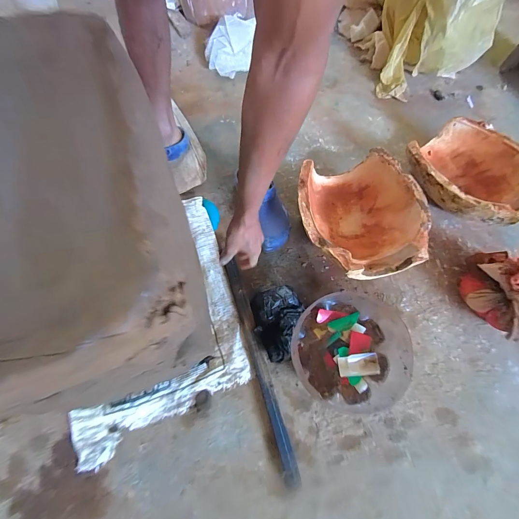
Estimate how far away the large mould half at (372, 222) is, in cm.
74.3
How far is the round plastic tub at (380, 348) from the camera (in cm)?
63.8
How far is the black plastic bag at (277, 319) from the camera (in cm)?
65.4
